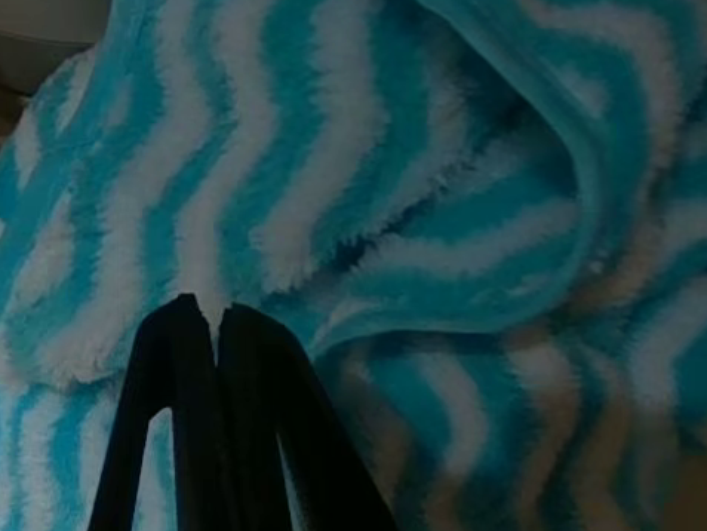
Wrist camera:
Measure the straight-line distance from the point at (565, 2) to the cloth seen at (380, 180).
approx 39 millimeters
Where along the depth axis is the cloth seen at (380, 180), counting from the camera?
Depth: 170 millimeters.
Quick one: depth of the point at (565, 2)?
Around 165 millimeters.
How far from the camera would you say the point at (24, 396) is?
Roughly 181 millimeters.
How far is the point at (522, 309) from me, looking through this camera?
165 millimeters.
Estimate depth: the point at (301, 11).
I'd estimate 165 millimeters.
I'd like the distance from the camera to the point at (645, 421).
That's 186 millimeters.
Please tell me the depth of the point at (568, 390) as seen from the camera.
Roughly 175 millimeters.
